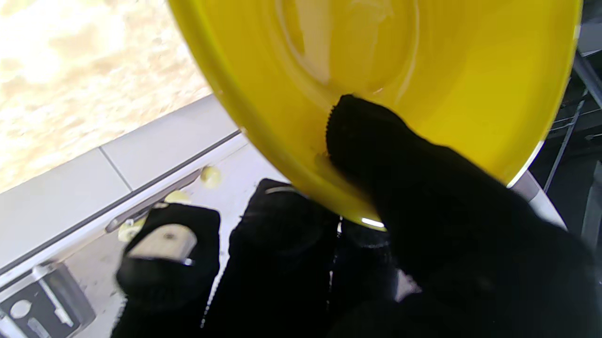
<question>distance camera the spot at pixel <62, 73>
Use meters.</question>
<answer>Approximately 0.241 m</answer>
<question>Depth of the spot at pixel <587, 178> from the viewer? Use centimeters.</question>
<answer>Approximately 253.1 cm</answer>
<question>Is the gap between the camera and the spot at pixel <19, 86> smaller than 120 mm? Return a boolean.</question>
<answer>False</answer>
